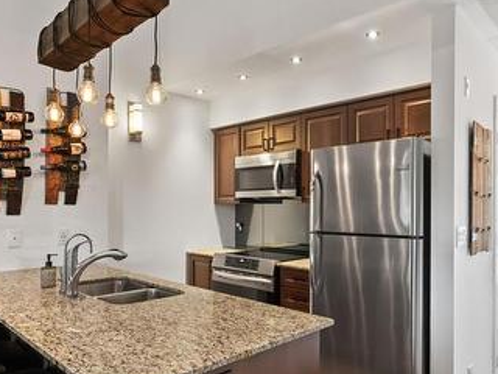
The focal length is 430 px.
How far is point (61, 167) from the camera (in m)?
2.832
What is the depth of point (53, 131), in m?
2.793
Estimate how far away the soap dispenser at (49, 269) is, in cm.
213.5
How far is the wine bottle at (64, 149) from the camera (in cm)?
281.3
